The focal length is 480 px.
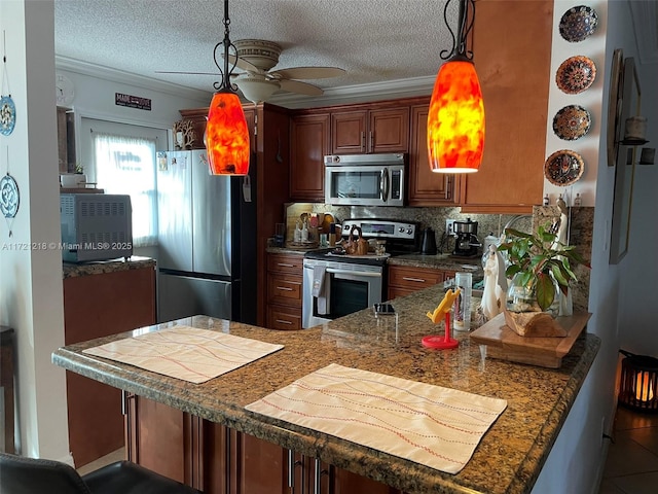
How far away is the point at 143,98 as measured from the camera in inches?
183

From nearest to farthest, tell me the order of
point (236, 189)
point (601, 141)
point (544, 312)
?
point (544, 312), point (601, 141), point (236, 189)

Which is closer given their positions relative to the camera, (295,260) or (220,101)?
(220,101)

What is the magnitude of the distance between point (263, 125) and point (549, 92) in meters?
3.08

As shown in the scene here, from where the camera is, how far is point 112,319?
2.77 meters

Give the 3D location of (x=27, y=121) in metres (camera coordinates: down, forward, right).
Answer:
(-0.58, 2.25, -1.40)

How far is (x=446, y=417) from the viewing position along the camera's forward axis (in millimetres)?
1013

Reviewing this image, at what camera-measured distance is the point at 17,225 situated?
7.64 ft

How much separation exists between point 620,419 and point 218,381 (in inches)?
126

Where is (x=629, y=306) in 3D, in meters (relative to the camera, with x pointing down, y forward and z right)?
(0.48, 3.91, 2.43)

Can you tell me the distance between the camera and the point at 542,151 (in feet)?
5.67

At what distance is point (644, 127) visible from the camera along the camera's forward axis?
2.11m

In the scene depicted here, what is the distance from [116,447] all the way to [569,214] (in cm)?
269

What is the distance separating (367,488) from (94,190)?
7.80 ft

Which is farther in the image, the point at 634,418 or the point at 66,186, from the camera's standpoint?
the point at 634,418

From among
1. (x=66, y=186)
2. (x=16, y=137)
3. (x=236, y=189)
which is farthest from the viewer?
(x=236, y=189)

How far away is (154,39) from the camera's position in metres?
3.38

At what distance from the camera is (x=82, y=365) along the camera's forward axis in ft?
4.53

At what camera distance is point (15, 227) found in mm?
2342

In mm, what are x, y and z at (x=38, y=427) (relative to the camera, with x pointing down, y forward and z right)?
(888, 2385, -1430)

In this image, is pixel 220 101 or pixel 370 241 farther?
pixel 370 241

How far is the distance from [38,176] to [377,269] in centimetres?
244

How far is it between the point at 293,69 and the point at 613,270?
7.03 ft
